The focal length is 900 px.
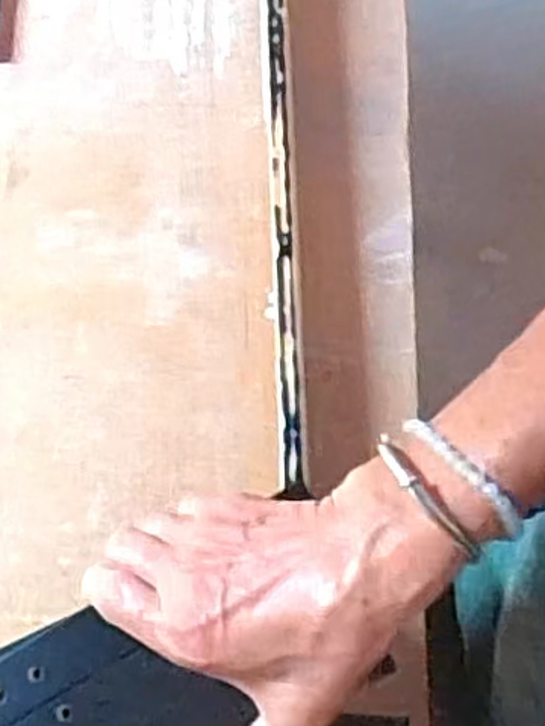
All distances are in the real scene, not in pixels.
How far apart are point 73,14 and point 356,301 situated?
0.313m

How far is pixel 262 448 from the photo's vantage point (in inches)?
22.30

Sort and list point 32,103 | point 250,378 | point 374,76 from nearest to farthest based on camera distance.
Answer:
1. point 250,378
2. point 32,103
3. point 374,76

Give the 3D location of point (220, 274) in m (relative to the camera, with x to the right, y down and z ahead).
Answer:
(-0.037, -0.061, 0.605)

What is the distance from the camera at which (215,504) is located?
1.358 feet

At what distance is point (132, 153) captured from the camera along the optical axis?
63.5cm

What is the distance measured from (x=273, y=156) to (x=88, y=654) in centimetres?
36.3

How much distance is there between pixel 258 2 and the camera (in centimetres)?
68.3

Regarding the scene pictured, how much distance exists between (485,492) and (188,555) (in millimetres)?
128

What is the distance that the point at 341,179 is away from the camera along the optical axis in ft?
2.211

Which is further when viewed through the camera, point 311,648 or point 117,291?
point 117,291

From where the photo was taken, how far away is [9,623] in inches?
20.37

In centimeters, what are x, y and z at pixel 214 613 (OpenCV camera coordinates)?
(-2.5, 10.3, 37.5)

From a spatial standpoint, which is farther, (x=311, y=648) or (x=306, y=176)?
(x=306, y=176)

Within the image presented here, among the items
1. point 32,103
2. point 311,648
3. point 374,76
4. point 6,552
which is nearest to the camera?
point 311,648

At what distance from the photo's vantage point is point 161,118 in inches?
25.38

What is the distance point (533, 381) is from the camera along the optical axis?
37.2cm

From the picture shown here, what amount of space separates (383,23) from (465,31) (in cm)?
81.6

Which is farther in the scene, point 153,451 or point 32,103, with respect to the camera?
point 32,103

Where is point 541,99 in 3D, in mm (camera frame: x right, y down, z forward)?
(423, -425, 1483)

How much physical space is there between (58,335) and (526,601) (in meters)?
0.317

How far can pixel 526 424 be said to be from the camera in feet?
1.195

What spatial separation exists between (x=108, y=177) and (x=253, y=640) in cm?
37.0
